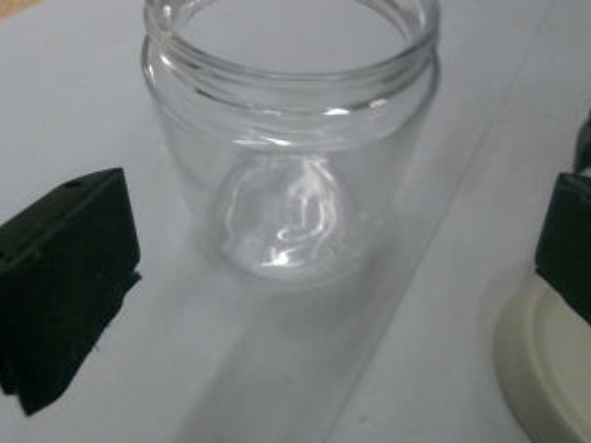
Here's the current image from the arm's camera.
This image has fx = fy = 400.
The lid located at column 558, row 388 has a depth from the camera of 0.136 meters.
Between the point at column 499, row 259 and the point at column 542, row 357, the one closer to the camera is the point at column 542, row 357.
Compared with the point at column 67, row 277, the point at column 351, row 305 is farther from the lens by 0.099 meters.
